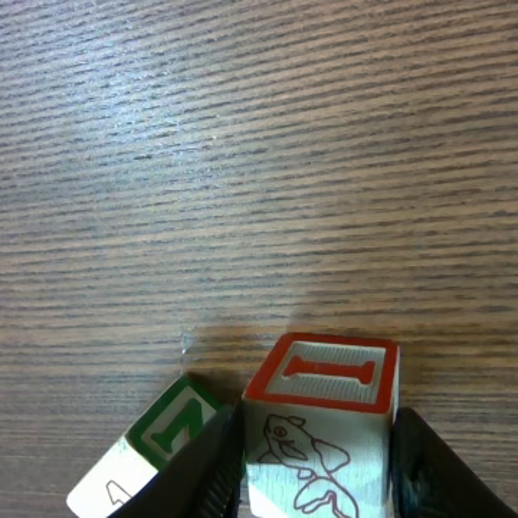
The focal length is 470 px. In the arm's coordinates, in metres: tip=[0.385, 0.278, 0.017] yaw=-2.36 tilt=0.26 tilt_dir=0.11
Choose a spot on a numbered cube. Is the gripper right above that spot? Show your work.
Numbered cube: pixel (320, 397)
Spot straight below the gripper: (317, 428)
Error right in the image ≈ 0.001 m
Error up in the image ≈ 0.007 m
Image right, in the arm's axes = (cos(yaw), sin(yaw)) = (cos(-2.36), sin(-2.36)) = (-0.710, -0.704)
Image up, in the arm's axes = (-sin(yaw), cos(yaw)) = (0.704, -0.710)
Move = error right × image right + error up × image up = 0.001 × (-0.710, -0.704) + 0.007 × (0.704, -0.710) = (0.004, -0.006) m
Goal = tip + move = (0.385, 0.278) + (0.004, -0.006) = (0.389, 0.272) m
Distance to move = √(0.004² + (-0.006)²) = 0.007 m
Lined up (within 0.02 m)? 0.007 < 0.02, so yes
